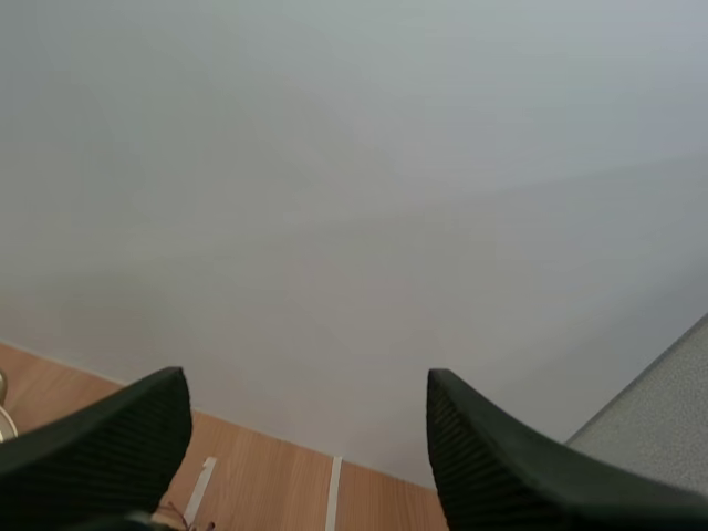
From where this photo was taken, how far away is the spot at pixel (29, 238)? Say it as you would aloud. Four hundred fifty-one millimetres
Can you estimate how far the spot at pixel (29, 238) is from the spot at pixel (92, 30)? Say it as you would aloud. Two hundred thirty-six millimetres
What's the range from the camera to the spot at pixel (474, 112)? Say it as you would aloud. Three hundred fifty-six millimetres
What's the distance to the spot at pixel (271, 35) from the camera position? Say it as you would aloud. Three hundred thirty-five millimetres
